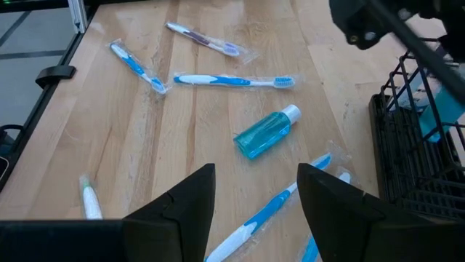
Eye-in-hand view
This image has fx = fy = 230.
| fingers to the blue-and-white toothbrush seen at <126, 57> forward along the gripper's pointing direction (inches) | 12.5 |
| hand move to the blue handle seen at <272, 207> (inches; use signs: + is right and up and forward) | 1.2, -4.1, 4.1 |
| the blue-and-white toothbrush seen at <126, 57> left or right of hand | left |
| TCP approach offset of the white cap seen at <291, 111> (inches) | 7.4 |
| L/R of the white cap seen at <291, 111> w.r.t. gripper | right |
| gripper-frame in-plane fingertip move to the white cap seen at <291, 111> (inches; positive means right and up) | 2.4, -0.9 |
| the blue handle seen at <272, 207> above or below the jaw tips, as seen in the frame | below |
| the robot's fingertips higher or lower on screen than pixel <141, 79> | lower |
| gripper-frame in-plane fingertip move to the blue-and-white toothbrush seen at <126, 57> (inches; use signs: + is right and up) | -7.6, 1.4 |
